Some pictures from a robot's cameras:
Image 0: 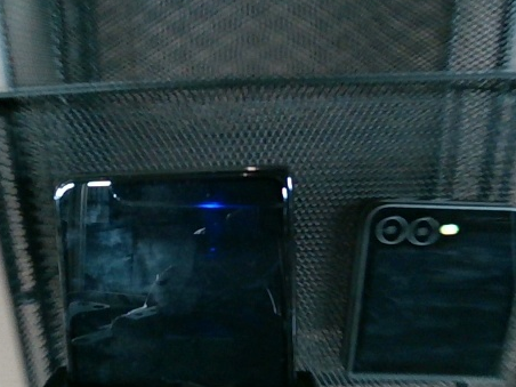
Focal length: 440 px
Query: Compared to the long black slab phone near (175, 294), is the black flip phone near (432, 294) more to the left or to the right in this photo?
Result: Right.
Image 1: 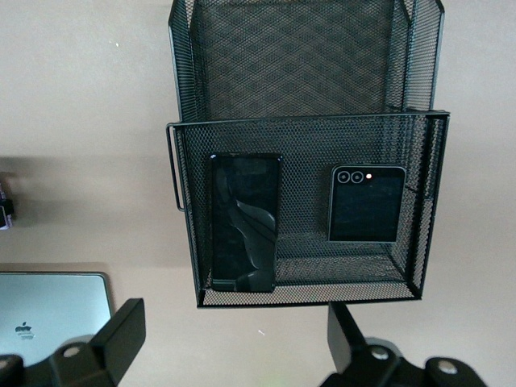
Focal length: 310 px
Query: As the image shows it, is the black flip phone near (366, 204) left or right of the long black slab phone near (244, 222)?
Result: Right.
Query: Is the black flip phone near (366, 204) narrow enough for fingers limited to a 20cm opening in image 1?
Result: Yep.
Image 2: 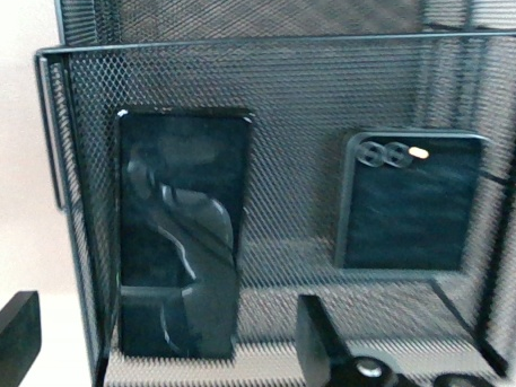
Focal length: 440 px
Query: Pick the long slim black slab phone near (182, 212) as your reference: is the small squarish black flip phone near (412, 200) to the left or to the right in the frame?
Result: Right.
